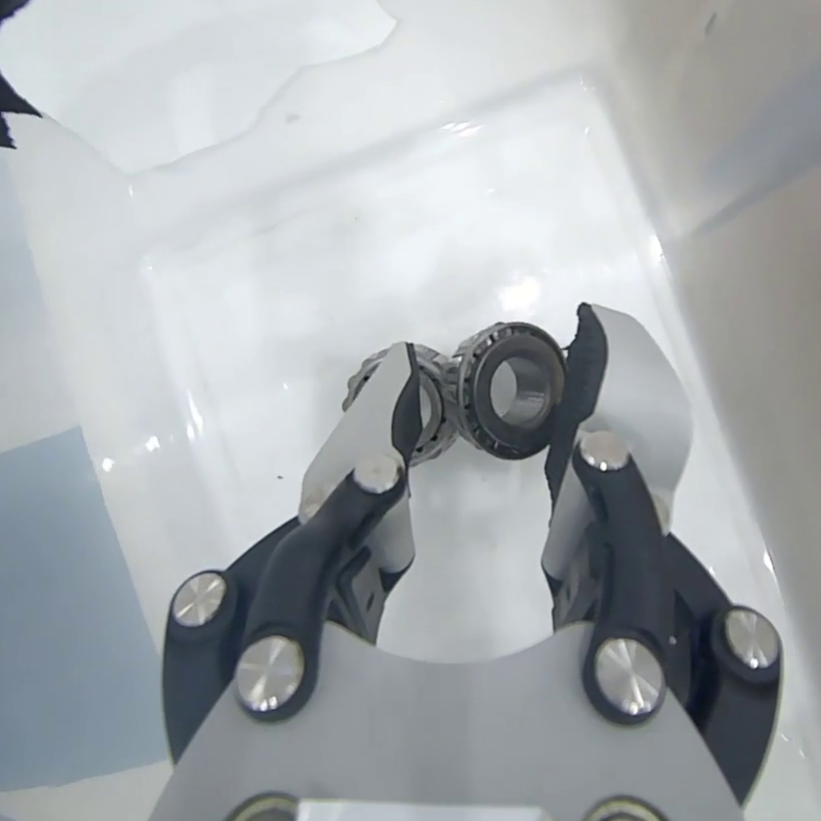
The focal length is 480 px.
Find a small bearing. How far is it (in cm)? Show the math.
Position in the image: (507, 414)
Edges: (486, 451), (519, 321)
Size in the image = √((519 − 486)² + (451 − 321)²) = 134 px
Actual size ≈ 3.4 cm
Depth = focal length × actual size / size in the image = 480 × 3.4 / 134 = 12.2 cm
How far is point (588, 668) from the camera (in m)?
0.06
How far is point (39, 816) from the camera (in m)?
0.17
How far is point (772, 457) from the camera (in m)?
0.14
